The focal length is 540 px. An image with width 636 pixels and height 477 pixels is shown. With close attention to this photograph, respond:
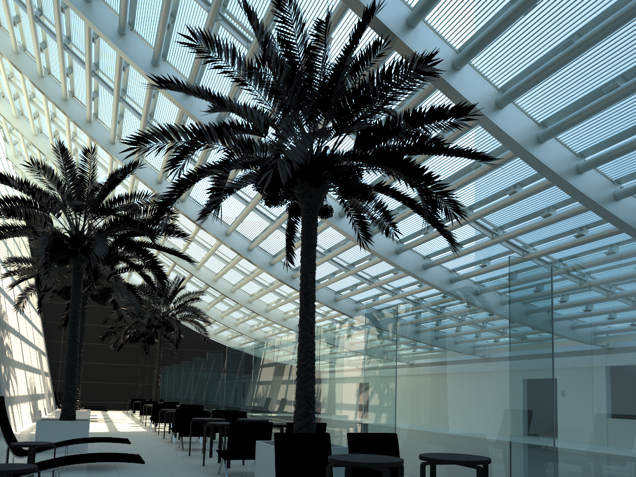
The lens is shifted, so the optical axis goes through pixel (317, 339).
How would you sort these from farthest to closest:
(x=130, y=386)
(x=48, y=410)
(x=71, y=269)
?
(x=130, y=386) > (x=48, y=410) > (x=71, y=269)

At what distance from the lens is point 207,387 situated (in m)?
17.9

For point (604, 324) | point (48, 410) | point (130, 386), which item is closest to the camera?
point (604, 324)

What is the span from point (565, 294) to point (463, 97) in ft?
16.3

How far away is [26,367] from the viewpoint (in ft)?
69.7

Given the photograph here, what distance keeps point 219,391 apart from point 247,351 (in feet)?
11.2

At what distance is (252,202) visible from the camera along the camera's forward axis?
16187 mm

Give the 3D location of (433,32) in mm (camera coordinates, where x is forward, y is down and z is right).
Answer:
(8435, -4777, 1795)

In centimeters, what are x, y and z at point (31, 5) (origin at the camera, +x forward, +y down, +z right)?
(1427, -878, -755)

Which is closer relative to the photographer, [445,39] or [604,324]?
[604,324]

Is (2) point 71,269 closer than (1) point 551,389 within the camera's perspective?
No

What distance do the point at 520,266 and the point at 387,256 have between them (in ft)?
32.7

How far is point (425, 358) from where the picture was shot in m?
7.03

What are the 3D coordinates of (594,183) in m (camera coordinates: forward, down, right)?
(9.53, -2.74, 4.86)

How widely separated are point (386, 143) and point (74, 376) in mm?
8117

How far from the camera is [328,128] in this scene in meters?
8.77

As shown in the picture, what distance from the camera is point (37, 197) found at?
1082 centimetres

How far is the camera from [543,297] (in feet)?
16.7

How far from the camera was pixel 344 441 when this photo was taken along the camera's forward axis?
9070 millimetres

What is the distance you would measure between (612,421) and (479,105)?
20.1 feet

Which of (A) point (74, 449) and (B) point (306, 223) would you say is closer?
(B) point (306, 223)

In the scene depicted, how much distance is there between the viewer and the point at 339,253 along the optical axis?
1656 cm

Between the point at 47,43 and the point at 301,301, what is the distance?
46.6 ft
